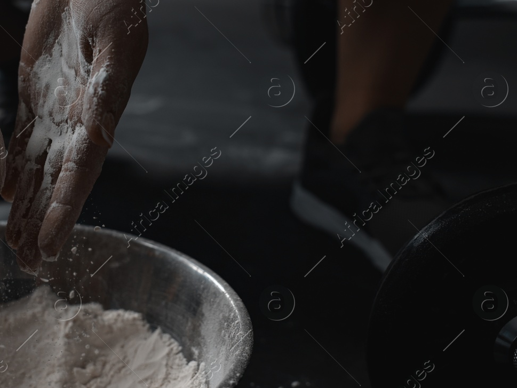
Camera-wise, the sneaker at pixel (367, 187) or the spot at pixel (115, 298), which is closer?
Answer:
The spot at pixel (115, 298).
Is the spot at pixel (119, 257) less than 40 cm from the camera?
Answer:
No.
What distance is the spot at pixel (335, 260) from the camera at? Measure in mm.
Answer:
812 mm.
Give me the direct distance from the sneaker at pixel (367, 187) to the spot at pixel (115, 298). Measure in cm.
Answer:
26.1 cm.
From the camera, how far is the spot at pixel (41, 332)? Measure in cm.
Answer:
64.9 cm.
